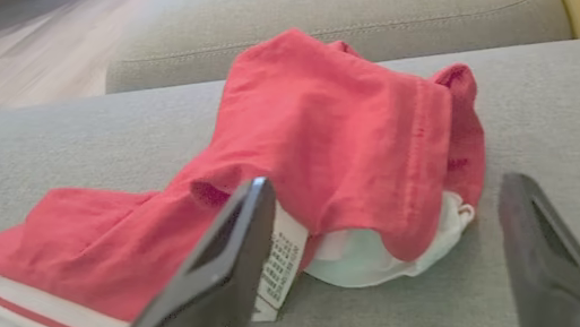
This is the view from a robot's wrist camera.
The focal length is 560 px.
1. How far are the spot at (414, 174) and the spot at (473, 230) from each other?
[A] 3.6 inches
[B] 1.5 inches
[C] 2.3 inches
C
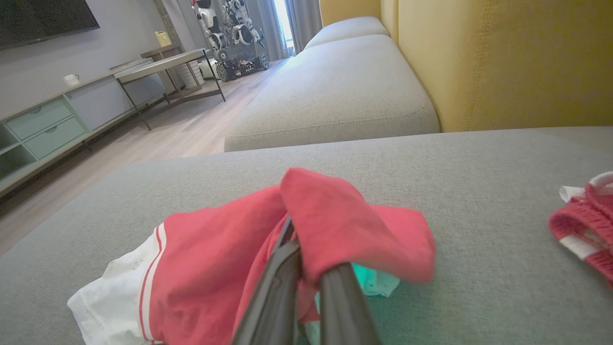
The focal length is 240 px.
2. How far are the spot at (43, 116) and the spot at (444, 309) from each other?
[A] 50.1 inches
[B] 100.2 inches
B
